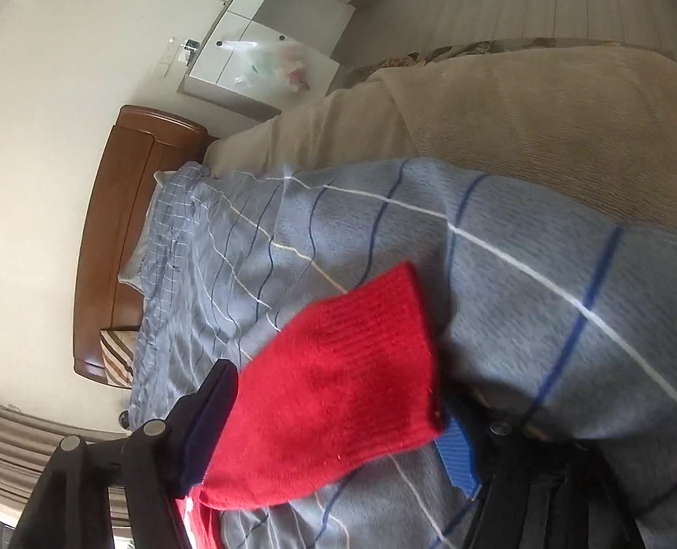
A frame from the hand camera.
Find how much deeper the surface at (203, 211) is than the surface at (350, 283) in this image. I need it in cm. Just the number. 48.7
How far back from the lens is the surface at (164, 140) in cm? Just the number. 141.8
I'd like the distance from the camera to the surface at (405, 331). I need it in cm. Just the number. 11.9
How far into the scene is the surface at (156, 181), counting from the camera in cm? Just the number. 146.3
Of the surface at (460, 438) and the surface at (393, 455), which lies nearer to the camera? surface at (460, 438)
